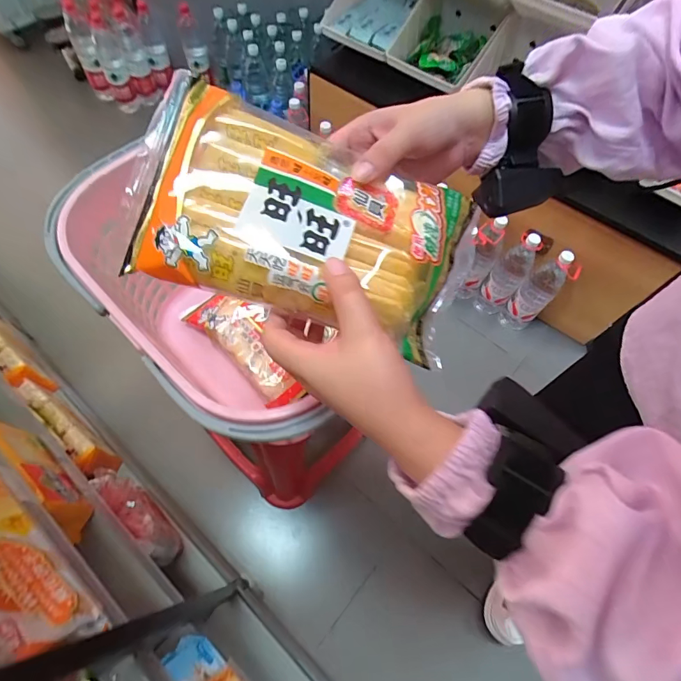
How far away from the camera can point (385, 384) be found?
0.22 metres

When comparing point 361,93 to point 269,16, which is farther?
point 269,16

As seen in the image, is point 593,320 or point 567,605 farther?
point 593,320

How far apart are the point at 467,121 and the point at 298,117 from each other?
120.0 cm

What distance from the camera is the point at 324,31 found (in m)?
1.12

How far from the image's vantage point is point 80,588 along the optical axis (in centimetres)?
38.6

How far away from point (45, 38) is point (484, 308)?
6.007 ft

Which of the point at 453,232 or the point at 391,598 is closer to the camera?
the point at 453,232

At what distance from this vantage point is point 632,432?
220 millimetres

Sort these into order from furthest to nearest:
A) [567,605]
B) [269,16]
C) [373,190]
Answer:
[269,16]
[373,190]
[567,605]

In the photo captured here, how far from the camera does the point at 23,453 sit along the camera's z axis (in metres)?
0.56

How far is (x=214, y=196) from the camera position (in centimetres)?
25.6

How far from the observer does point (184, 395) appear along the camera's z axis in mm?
363

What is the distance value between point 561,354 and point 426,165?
3.741 feet

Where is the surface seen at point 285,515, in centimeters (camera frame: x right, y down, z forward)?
(-13.6, 43.7, 99.8)

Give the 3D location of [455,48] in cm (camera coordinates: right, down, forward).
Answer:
(34.3, -87.2, 119.6)

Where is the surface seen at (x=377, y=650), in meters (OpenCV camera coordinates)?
(0.080, 0.664, 0.858)

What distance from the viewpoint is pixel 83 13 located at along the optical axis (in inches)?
50.40

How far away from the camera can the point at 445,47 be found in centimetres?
117.6

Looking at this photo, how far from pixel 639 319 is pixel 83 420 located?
0.99 meters

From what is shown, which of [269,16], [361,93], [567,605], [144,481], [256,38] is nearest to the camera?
[567,605]

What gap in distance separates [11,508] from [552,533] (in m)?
0.49

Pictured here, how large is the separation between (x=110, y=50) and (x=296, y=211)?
1605mm
